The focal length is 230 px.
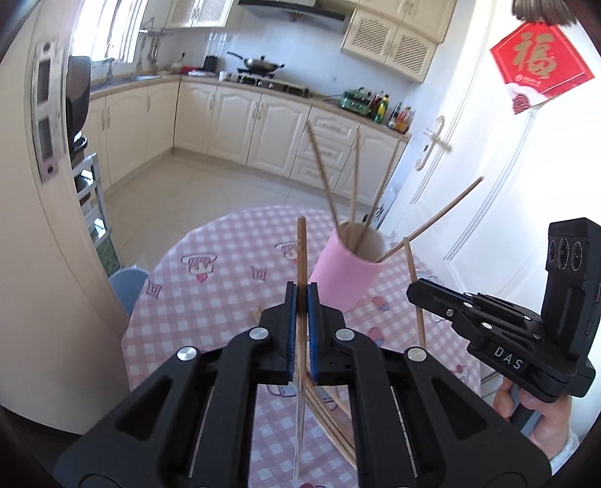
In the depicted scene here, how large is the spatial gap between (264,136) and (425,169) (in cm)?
137.6

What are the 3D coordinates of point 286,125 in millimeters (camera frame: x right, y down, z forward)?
(-126, -838, 1701)

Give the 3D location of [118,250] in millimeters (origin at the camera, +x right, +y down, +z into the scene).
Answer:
(-791, 82, 761)

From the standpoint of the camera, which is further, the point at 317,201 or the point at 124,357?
the point at 317,201

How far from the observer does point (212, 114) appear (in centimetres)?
169.2

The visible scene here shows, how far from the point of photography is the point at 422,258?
713 mm

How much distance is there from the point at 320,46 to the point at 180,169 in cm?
171.2

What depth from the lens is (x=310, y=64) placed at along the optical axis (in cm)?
178.7

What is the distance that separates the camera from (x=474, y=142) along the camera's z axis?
20.93 inches

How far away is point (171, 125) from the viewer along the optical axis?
170.8 centimetres

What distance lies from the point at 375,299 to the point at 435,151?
0.67 m

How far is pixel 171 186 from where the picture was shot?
60.80 inches

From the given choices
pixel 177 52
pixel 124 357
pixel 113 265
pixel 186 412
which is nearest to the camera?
pixel 186 412

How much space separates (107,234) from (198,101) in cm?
148.4

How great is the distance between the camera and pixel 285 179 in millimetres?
2006

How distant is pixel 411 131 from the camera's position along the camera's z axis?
5.345ft

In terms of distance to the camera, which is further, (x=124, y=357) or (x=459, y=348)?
(x=459, y=348)

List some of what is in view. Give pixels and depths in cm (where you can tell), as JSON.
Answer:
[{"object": "wooden chopstick", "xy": [301, 248], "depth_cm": 14.1}, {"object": "blue stool", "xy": [126, 283], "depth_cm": 67.9}, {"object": "pink cup", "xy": [351, 272], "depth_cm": 26.3}, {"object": "cream fridge", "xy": [38, 225]}, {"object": "pink checked cloth", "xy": [218, 285], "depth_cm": 29.3}, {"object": "white door", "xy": [470, 169], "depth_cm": 55.1}]
